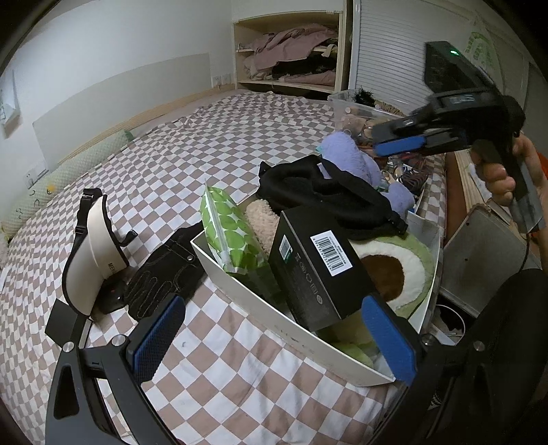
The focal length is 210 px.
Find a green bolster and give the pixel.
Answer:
[69, 181]

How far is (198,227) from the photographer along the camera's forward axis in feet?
1.340

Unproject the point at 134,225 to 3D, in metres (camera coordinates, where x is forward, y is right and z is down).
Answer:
(0.456, -0.353, -0.023)

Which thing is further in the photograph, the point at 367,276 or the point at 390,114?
the point at 390,114

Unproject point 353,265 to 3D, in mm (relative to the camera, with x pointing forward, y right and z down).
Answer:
(158, 65, 25)

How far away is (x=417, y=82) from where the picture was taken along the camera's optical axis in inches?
25.05

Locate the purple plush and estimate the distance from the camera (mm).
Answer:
[353,157], 291 mm

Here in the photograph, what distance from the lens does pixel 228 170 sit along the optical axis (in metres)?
0.592

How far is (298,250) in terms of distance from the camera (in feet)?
0.546

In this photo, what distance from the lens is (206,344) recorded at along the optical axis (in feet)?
0.924

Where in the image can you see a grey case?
(480, 253)

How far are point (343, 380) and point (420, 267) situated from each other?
0.187m

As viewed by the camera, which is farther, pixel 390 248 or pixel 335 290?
pixel 390 248

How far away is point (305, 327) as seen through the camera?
203mm

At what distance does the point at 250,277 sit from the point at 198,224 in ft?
0.736

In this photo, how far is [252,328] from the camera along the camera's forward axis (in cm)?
30.1

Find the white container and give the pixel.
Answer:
(315, 346)

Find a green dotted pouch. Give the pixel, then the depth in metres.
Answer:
(229, 236), 0.213 metres

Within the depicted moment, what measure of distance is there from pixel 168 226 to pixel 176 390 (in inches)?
13.98

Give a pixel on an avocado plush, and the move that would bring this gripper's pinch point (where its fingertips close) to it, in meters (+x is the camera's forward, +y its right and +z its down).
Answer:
(397, 270), offset (0.071, 0.140, 0.006)

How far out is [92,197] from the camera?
28.9 cm

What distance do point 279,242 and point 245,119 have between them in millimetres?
879
